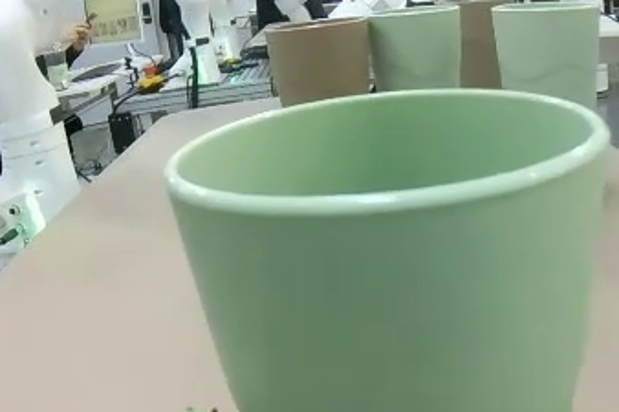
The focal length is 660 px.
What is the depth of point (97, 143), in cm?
258.5
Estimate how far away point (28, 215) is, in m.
0.930
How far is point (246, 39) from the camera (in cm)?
310.6
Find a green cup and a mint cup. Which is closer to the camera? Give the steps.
Green cup: pixel (546, 41), depth ≈ 46.7 cm
Mint cup: pixel (387, 246), depth ≈ 9.8 cm
Compare the depths: 9.8 < 46.7
Closer: mint cup
